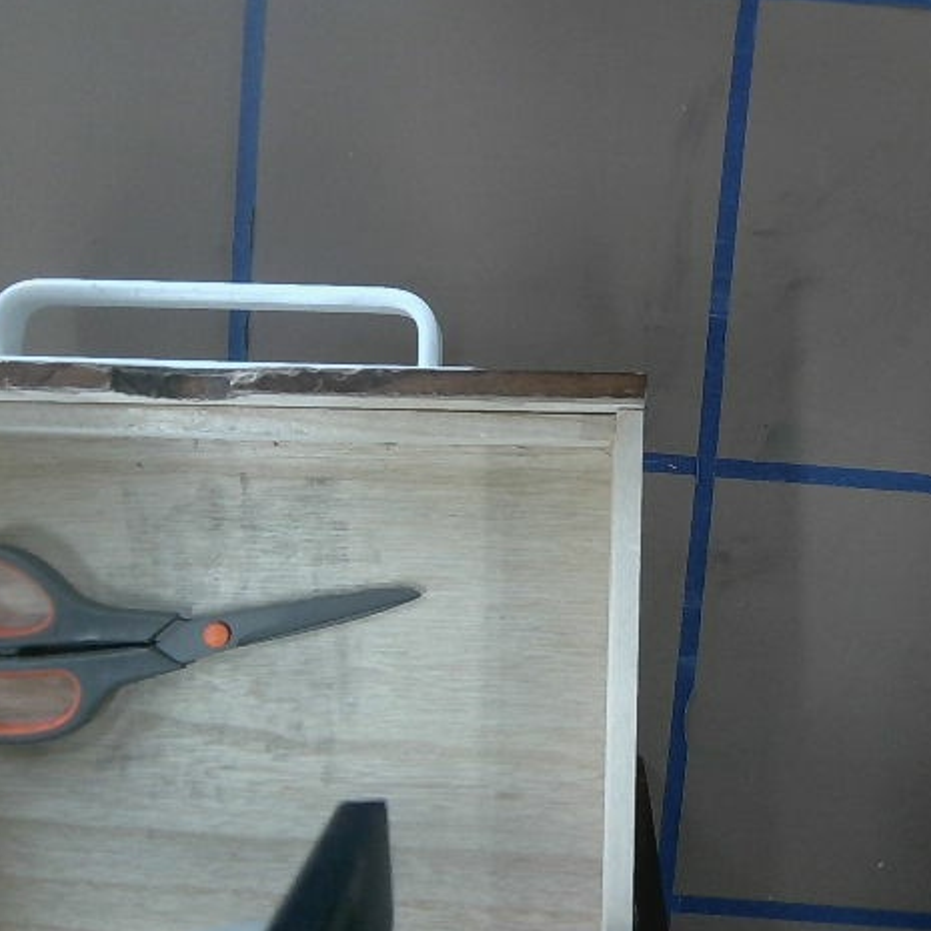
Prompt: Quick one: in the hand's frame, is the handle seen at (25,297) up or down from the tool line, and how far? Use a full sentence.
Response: For the arm to point straight at the handle seen at (25,297), its up/down shift in gripper coordinates is 106 millimeters up.

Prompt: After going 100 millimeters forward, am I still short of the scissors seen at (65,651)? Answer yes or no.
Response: yes

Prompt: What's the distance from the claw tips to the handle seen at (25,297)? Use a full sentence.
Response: Right now, the handle seen at (25,297) is 313 millimeters from the gripper tips.

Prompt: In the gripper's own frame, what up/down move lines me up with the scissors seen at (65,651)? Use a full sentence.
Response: The gripper's vertical error to the scissors seen at (65,651), expressed in its own frame, is 30 millimeters down.

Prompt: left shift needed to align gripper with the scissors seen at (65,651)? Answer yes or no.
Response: yes

